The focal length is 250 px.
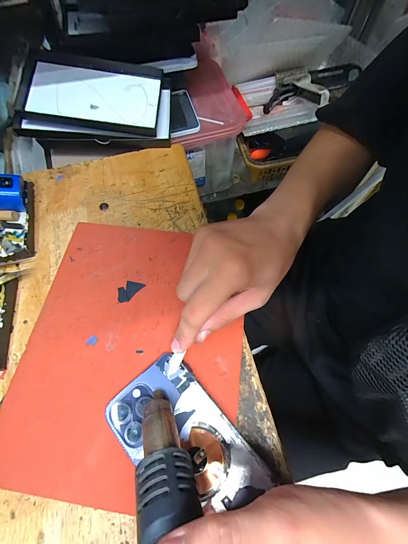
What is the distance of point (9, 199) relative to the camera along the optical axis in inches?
11.32

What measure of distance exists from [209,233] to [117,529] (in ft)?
0.782

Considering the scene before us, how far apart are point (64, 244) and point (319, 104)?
1.531 feet

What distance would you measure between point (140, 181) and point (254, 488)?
33.5 cm

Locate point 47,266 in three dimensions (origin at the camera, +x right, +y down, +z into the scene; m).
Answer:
(-0.174, -0.005, 0.277)

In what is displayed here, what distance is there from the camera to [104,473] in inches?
7.46

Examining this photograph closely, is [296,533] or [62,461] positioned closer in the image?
[296,533]

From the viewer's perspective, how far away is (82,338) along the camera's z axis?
0.236 metres

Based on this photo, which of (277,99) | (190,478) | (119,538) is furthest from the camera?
(277,99)

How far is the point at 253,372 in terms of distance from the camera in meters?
0.228

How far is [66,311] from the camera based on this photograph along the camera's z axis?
24.7 centimetres

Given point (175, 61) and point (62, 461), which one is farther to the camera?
point (175, 61)

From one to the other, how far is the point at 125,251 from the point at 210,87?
36.9 centimetres

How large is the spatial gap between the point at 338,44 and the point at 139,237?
0.565 metres

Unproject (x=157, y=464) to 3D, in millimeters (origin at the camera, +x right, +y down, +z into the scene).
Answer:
(-28, 114, 143)

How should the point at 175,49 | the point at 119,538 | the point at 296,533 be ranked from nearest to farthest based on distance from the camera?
the point at 296,533 < the point at 119,538 < the point at 175,49

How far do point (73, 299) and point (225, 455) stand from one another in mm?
200

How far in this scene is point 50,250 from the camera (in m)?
0.285

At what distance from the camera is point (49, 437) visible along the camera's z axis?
0.200 meters

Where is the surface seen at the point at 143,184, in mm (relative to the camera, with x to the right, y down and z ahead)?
(-77, -111, 325)

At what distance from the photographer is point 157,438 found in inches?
6.32

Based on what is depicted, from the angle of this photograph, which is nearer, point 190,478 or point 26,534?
point 190,478

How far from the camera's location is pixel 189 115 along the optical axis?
1.394 feet
